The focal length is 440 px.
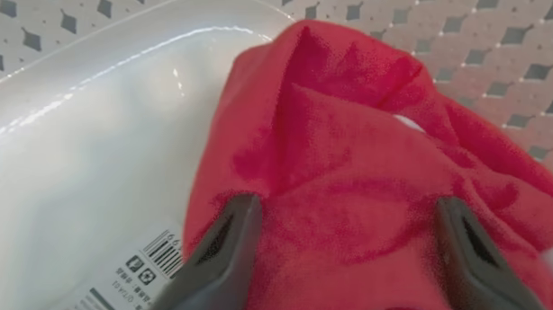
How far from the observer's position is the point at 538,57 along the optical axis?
0.116m

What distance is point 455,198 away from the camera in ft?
0.326

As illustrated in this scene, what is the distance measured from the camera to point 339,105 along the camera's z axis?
0.119 metres

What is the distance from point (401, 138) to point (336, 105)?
2.0 cm

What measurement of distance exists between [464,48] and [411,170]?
0.161ft

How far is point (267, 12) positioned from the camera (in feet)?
0.548

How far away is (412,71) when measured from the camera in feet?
0.426

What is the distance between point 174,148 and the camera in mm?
179

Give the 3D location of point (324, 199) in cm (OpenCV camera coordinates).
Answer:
(1.2, 1.1, 11.0)

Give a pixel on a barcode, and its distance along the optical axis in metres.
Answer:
(165, 253), 0.173 metres

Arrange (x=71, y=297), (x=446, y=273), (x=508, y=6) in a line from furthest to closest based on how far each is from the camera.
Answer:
(x=71, y=297), (x=508, y=6), (x=446, y=273)

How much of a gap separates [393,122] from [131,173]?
0.106m

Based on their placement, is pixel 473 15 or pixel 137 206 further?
pixel 137 206

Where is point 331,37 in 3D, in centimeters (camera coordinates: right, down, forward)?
(1.6, -3.3, 12.4)

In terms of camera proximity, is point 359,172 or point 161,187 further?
point 161,187

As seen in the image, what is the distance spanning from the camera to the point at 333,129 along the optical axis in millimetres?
116

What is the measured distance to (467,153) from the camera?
4.78 inches

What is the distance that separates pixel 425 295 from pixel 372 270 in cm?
1.3
